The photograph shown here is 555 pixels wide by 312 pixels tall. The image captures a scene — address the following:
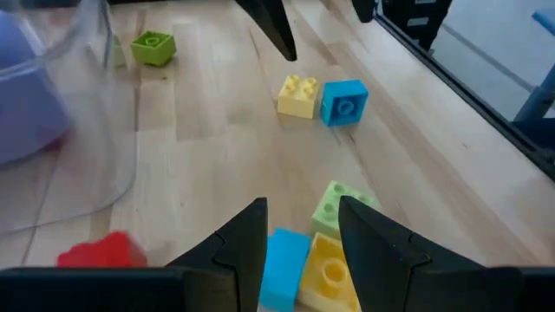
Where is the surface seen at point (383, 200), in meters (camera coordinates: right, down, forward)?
(0.073, 0.029, 0.196)

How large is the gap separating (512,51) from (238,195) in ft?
7.266

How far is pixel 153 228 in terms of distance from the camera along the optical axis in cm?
17.7

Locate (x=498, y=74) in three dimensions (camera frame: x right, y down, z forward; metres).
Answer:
(1.385, -0.532, 1.761)

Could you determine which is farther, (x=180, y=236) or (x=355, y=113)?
(x=355, y=113)

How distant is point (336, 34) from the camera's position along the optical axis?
0.360 meters

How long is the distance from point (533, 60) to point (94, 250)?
2.223 meters

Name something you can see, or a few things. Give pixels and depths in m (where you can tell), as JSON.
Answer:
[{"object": "green block", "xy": [332, 207]}, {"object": "blue block", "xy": [284, 259], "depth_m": 0.136}, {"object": "yellow block", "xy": [329, 273], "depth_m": 0.143}]

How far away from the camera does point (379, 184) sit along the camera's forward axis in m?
0.205

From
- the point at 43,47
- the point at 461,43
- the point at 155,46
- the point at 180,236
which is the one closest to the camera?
the point at 180,236

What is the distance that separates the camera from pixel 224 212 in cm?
18.6

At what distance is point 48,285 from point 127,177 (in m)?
0.186

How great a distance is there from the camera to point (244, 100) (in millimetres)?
265

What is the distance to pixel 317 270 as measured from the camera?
0.142 m

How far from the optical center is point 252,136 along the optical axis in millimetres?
234

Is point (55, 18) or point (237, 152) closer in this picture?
point (237, 152)

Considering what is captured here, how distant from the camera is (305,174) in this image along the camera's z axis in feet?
0.687

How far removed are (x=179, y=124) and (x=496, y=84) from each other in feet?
6.771
